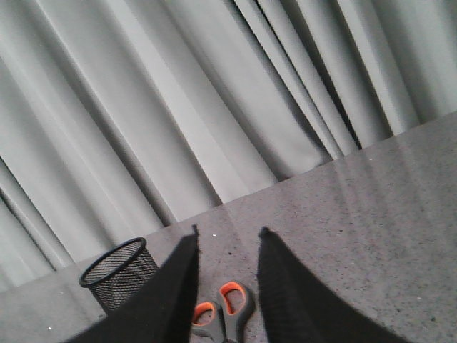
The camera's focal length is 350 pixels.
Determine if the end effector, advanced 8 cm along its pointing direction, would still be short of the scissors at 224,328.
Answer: Yes
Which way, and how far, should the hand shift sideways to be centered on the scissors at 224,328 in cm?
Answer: Roughly 0.5 cm to the left for the scissors at 224,328.
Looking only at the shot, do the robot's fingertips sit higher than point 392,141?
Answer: No.
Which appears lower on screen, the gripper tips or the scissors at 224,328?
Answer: The scissors at 224,328 is lower in the picture.
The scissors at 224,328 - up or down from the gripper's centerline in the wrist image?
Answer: Head down to aim at the scissors at 224,328.
